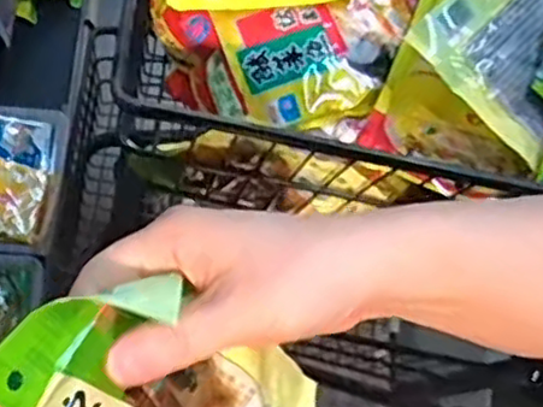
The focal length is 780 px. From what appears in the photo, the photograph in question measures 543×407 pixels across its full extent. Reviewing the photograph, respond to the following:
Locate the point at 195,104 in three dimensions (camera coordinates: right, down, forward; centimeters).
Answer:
(-7.3, -9.1, 71.8)

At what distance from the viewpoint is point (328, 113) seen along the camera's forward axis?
68.0 cm

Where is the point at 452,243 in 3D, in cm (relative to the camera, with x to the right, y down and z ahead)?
(6.7, 1.6, 32.9)

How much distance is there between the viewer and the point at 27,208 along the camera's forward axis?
1207 mm

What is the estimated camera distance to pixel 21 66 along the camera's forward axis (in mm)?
1445

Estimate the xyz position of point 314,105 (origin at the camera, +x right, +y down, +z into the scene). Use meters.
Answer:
(0.030, -0.081, 0.664)

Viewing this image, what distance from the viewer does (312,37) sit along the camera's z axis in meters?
0.673

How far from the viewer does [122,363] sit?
0.275m

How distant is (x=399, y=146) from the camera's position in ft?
2.147

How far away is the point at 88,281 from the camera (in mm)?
312

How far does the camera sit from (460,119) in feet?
2.106

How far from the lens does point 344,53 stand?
0.681 metres
